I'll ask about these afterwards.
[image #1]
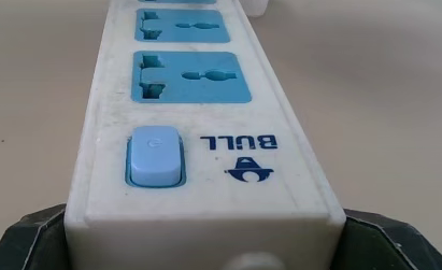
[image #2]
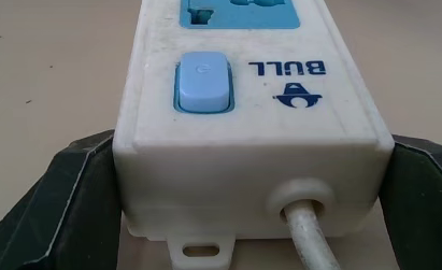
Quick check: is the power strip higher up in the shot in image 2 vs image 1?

yes

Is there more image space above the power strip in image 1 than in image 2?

yes

